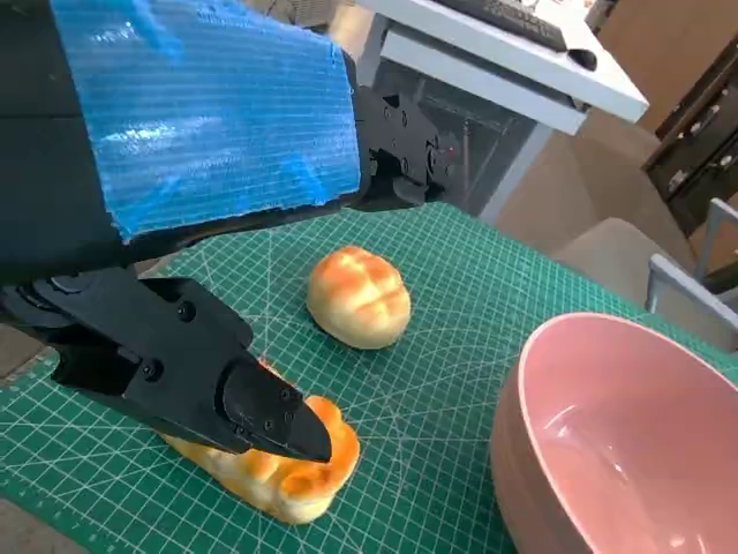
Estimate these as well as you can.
* **the pink bowl located at column 629, row 444 range from camera:** 32.4 cm
* **3D distance between the pink bowl located at column 629, row 444 and the long toasted loaf located at column 271, row 473:** 26.1 cm
* **range to the round bun located at column 360, row 297:** 30.6 cm
* **estimated width of the round bun located at column 360, row 297:** 7.9 cm
